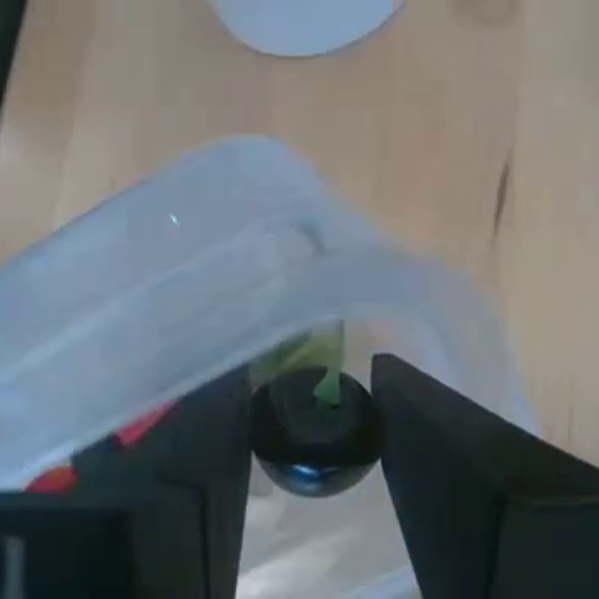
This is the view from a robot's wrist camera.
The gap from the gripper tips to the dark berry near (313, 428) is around 17 millimeters.
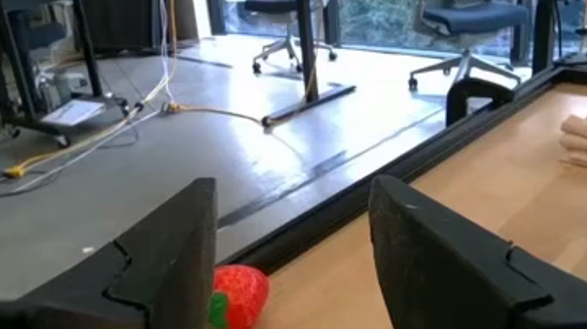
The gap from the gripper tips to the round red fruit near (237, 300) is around 239 millimeters.
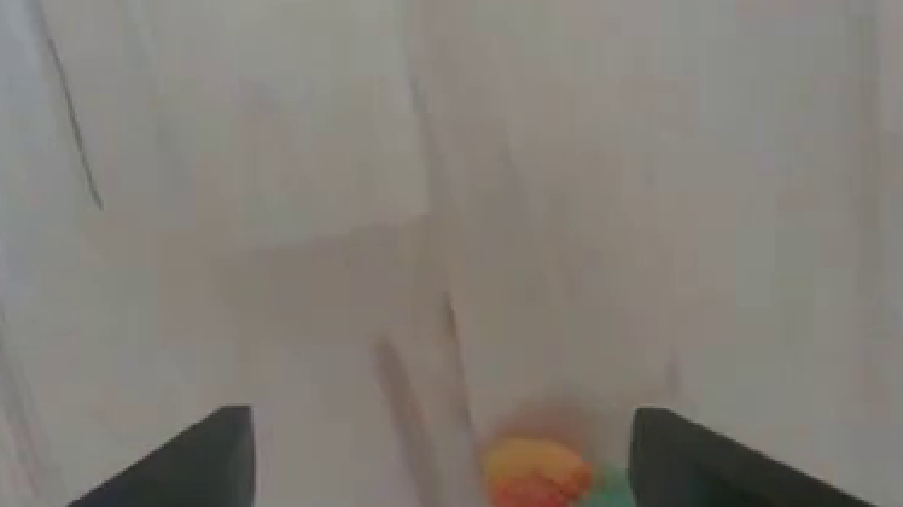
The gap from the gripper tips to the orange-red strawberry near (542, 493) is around 60 millimeters.
